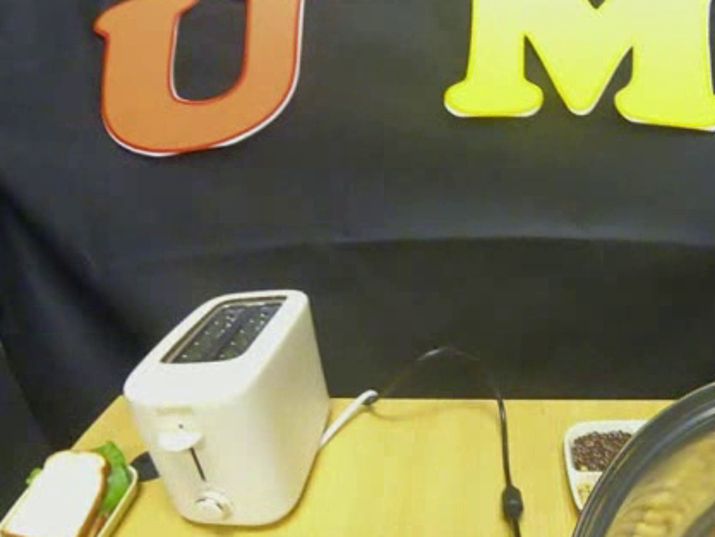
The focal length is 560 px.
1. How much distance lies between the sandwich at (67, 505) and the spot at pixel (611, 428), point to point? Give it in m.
0.547 m
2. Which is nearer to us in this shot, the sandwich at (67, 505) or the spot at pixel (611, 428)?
The sandwich at (67, 505)
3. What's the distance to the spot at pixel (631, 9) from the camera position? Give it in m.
0.549 m
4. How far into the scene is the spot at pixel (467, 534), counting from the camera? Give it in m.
0.386 m
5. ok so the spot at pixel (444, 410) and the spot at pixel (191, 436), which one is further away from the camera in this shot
The spot at pixel (444, 410)
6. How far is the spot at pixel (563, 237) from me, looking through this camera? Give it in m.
0.645 m
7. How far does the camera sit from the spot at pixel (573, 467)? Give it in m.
0.437 m
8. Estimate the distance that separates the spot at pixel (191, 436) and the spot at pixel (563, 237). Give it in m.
0.494 m
